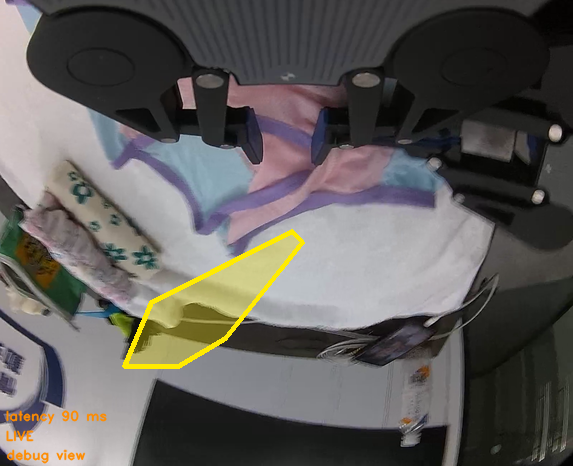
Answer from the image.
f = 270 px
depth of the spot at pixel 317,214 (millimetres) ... 226
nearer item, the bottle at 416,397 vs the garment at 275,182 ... garment
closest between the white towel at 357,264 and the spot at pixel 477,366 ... white towel at 357,264
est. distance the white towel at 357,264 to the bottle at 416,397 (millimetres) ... 355
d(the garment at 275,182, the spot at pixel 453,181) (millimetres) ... 121
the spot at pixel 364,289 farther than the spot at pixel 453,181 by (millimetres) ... 180
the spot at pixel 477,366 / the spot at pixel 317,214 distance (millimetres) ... 3648
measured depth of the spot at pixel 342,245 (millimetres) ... 252
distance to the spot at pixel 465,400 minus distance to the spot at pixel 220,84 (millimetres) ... 1093
